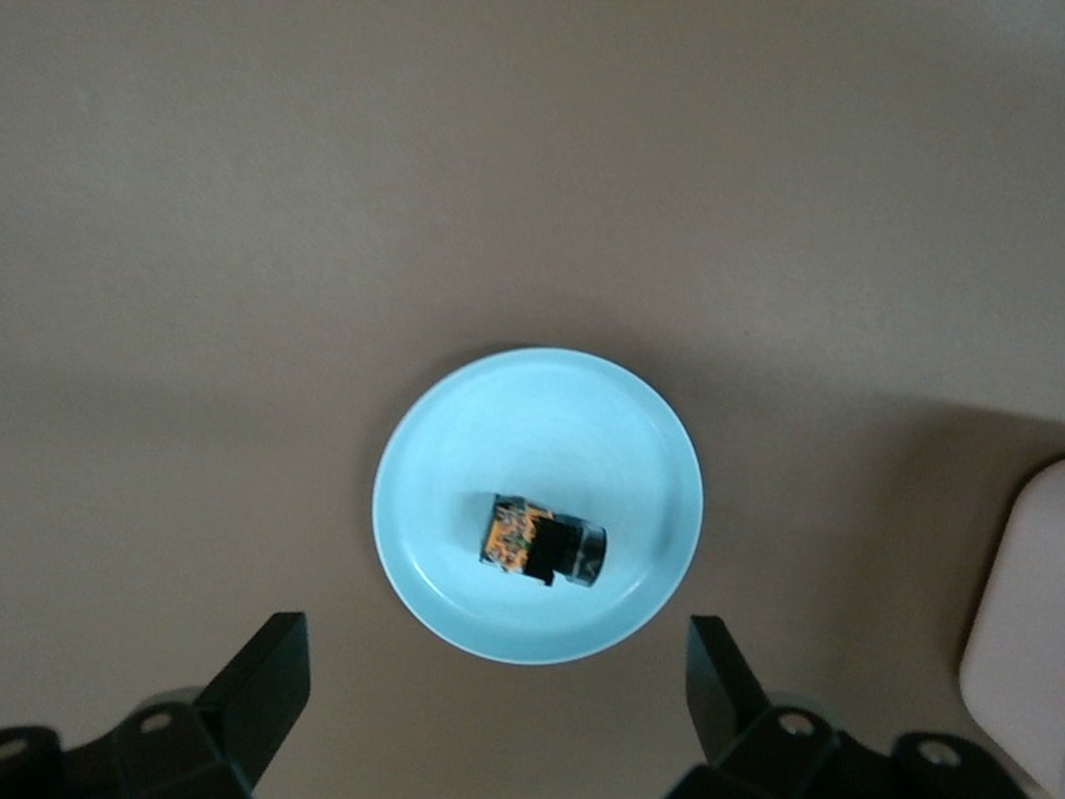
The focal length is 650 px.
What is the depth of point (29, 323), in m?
0.333
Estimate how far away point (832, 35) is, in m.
0.349
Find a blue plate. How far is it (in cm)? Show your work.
Location: (559, 428)
Edges: (373, 506), (701, 506)
Span in the image = 701 − 373 = 328 px
Physical span ≈ 18.6 cm
Depth = focal length × physical span / span in the image = 650 × 18.6 / 328 = 36.9 cm
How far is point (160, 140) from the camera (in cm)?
32.4
